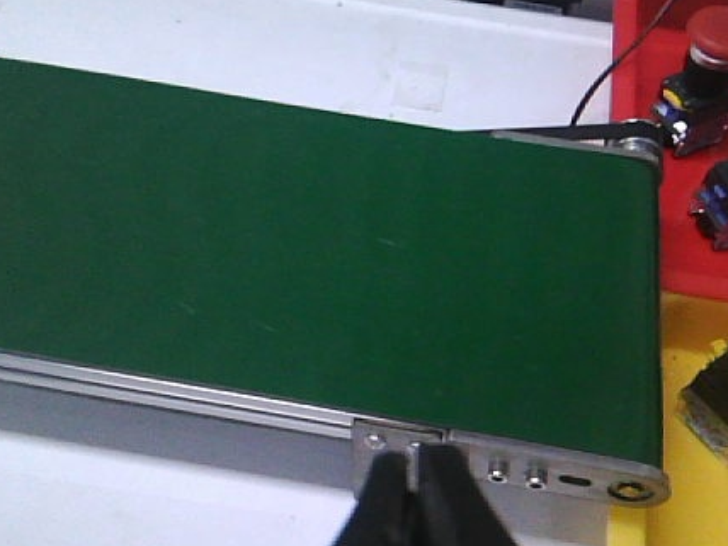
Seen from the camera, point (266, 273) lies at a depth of 335 millimeters.
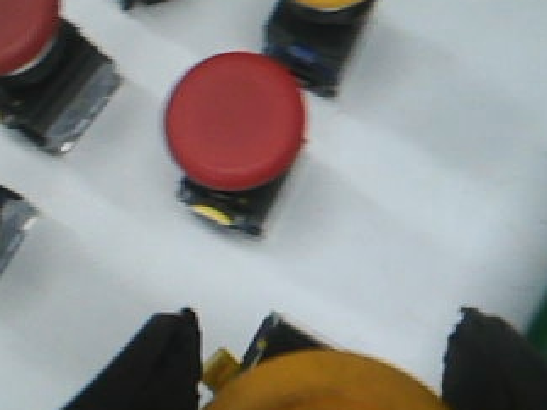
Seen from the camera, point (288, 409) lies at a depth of 100 millimeters.
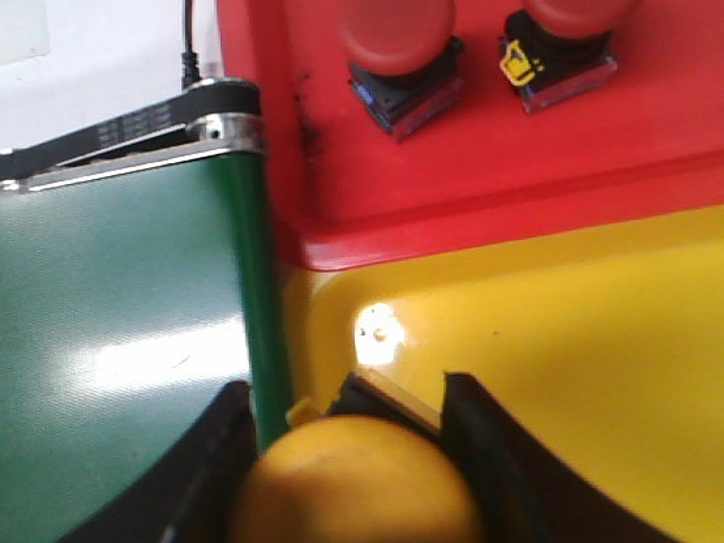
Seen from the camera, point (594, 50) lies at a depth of 229 millimeters.
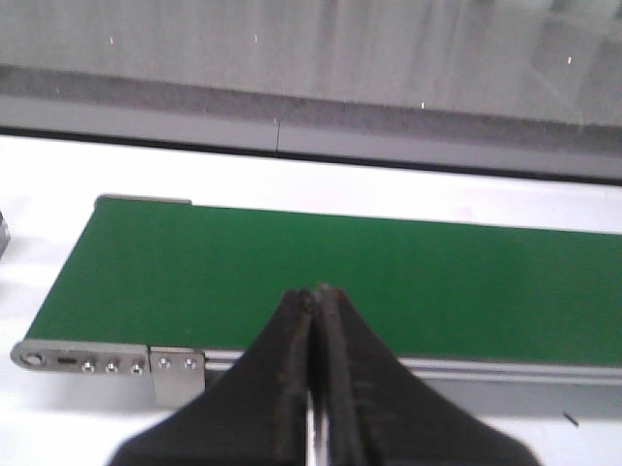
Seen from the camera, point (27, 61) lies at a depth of 542 millimeters.
